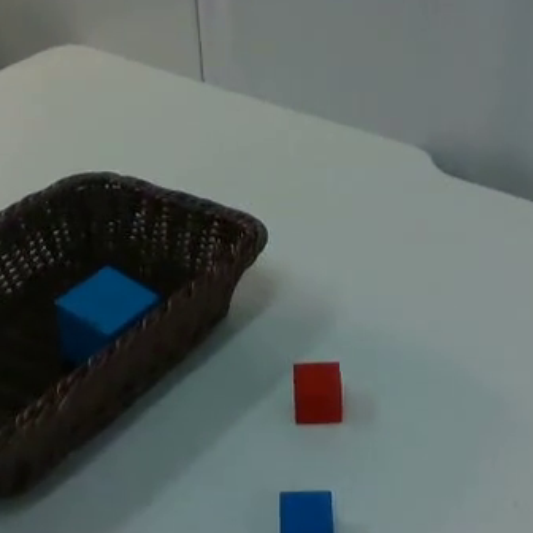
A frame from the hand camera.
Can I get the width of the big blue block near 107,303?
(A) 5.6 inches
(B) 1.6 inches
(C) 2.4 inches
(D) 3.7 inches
(C)
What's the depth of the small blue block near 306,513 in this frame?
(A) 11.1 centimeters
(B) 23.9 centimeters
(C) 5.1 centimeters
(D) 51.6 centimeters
(D)
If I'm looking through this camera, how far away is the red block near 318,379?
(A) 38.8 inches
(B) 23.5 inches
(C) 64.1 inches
(B)
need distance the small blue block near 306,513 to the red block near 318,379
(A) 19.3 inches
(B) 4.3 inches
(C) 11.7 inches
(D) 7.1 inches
(B)
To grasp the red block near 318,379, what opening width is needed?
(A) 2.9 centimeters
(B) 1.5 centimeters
(A)
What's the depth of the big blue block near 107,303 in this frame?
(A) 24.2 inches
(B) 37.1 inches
(A)
